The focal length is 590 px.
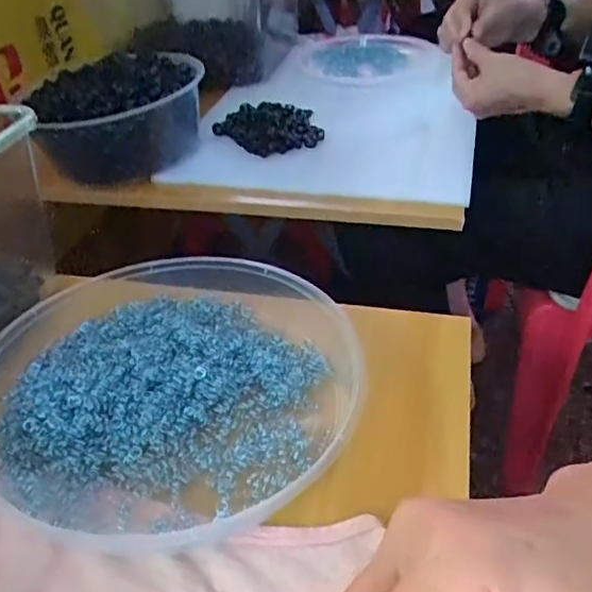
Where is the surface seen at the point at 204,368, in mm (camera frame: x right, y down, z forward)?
(-58, 46, 374)

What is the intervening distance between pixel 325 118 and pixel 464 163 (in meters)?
0.23

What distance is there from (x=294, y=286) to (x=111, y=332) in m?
0.13

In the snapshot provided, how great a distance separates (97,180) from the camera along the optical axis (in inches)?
27.26

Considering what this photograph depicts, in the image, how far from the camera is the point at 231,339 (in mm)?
398

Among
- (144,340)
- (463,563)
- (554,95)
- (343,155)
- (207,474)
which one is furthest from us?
(343,155)

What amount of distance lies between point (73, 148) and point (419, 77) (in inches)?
16.78

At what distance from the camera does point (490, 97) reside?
2.168ft

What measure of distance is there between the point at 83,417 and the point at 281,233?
0.40 meters

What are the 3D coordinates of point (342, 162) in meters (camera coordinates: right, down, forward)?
(0.071, -0.205, 0.915)

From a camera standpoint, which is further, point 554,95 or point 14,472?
point 554,95

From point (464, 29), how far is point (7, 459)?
66.9 centimetres

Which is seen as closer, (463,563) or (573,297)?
(463,563)

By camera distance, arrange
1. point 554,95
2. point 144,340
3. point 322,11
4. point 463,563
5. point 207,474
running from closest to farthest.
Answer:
point 463,563 < point 207,474 < point 144,340 < point 554,95 < point 322,11

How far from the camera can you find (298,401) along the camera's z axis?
1.215ft

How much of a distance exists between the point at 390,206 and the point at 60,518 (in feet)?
1.51

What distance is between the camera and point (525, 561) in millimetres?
169

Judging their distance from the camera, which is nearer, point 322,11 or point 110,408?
point 110,408

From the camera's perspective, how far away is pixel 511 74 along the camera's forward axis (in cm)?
62.8

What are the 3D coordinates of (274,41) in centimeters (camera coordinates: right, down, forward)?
(-4.4, -51.8, 122.8)

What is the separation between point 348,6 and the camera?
163.6cm

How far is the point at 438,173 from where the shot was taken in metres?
0.82

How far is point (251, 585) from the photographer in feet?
0.93
